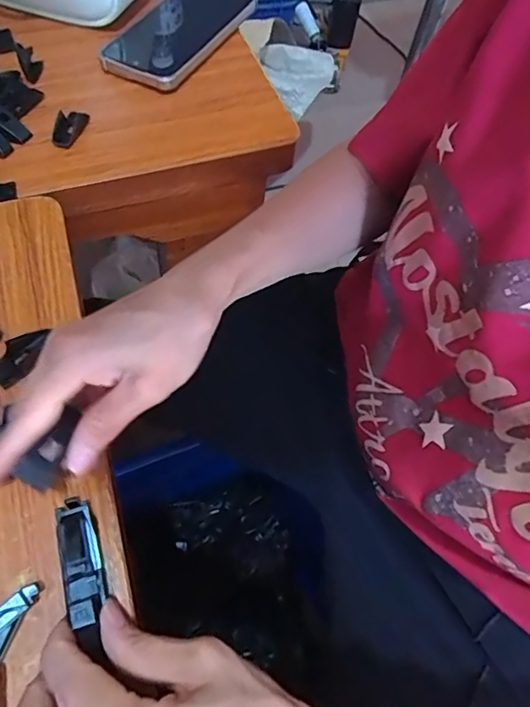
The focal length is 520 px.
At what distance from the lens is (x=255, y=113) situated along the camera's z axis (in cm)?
43.0

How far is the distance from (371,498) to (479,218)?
0.835 ft

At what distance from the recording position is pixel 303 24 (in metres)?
1.312

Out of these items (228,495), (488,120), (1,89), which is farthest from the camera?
(228,495)

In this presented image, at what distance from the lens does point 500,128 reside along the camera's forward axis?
0.696ft

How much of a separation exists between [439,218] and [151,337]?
0.493ft

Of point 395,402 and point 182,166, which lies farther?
point 182,166

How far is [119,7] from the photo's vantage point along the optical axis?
44.9 cm

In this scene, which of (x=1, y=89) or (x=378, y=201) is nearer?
(x=378, y=201)

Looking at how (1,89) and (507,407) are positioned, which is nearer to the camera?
(507,407)

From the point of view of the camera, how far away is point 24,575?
0.253 metres

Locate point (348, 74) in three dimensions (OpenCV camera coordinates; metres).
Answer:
(0.215, -0.723, 1.295)

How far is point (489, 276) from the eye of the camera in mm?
232

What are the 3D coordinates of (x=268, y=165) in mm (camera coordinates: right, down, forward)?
(2, -161, 427)

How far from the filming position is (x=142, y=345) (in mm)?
237

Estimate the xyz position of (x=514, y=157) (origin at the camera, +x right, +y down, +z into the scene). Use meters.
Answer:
(0.097, -0.077, 0.205)

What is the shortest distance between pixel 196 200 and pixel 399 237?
207mm

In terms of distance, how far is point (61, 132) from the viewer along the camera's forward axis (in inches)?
15.30

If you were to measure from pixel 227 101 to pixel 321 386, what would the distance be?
0.260 m

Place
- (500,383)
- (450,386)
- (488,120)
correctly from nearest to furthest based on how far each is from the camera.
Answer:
(488,120)
(500,383)
(450,386)

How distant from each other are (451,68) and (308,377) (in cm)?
25.7

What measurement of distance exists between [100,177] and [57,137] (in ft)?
0.179

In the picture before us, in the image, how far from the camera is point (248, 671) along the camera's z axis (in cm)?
21.7
